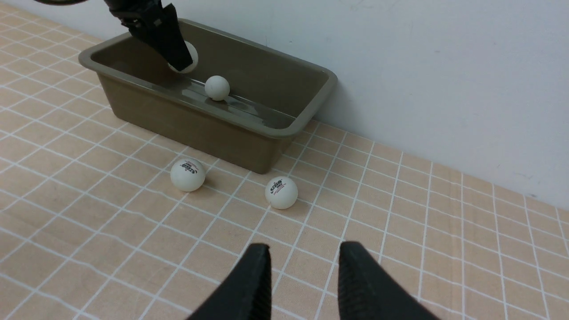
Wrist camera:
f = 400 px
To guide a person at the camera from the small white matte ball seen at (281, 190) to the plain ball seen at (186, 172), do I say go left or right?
Left.

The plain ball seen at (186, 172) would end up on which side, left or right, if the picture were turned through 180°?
Right.

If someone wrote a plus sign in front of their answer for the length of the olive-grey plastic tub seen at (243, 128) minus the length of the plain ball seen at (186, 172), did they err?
No.

